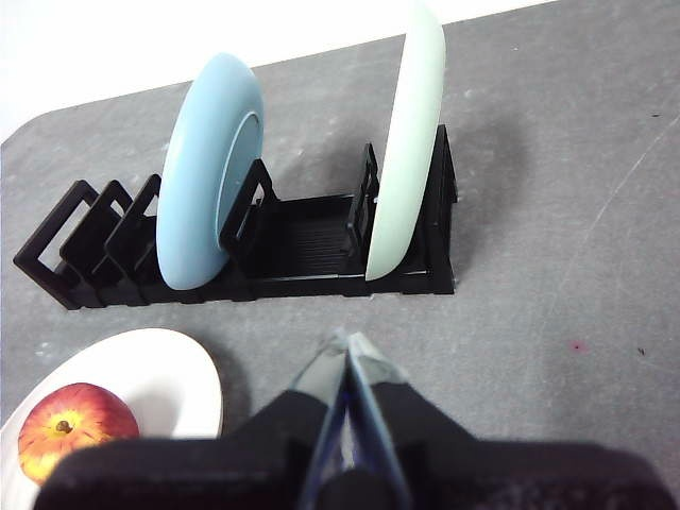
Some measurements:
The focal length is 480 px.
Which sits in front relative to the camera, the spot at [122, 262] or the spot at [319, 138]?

The spot at [122, 262]

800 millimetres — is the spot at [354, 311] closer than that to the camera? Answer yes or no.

Yes

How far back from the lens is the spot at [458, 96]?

Approximately 563 millimetres

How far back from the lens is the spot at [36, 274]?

Approximately 468 millimetres

